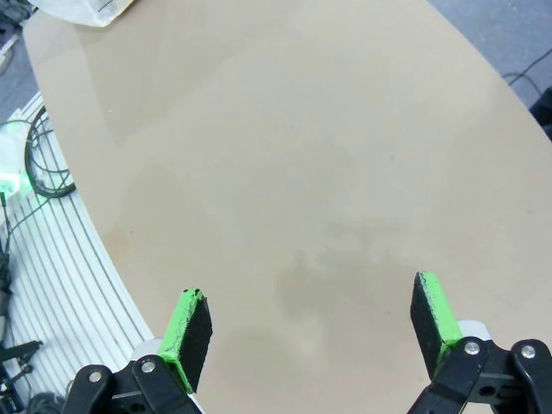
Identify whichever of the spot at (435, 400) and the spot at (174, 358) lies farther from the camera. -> spot at (174, 358)
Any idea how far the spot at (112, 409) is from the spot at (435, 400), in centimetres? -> 8.5
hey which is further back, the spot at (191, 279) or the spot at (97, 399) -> spot at (191, 279)
